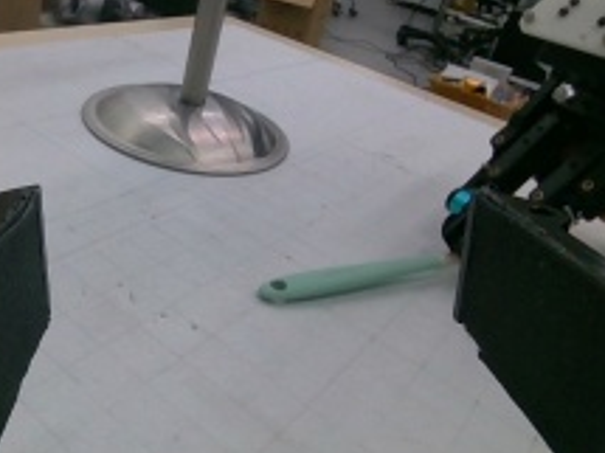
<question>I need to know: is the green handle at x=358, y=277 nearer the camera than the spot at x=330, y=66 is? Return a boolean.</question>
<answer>true</answer>
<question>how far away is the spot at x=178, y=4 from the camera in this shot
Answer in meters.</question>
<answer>1.46</answer>
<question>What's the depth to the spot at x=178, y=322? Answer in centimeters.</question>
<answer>26</answer>
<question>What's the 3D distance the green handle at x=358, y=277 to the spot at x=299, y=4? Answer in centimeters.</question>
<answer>279</answer>
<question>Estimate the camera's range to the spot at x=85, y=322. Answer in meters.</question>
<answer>0.24</answer>
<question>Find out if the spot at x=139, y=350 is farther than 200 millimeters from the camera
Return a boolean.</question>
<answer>true</answer>
